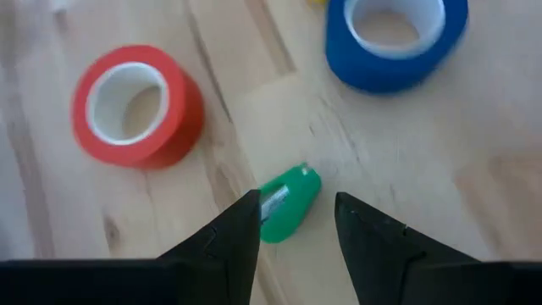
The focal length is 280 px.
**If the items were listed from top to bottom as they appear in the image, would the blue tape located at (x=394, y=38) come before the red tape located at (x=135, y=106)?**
yes

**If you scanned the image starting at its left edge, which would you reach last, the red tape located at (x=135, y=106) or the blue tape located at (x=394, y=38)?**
the blue tape

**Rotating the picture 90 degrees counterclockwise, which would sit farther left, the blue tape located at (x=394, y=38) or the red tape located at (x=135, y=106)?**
the blue tape

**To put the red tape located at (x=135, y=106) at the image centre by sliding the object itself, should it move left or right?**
right

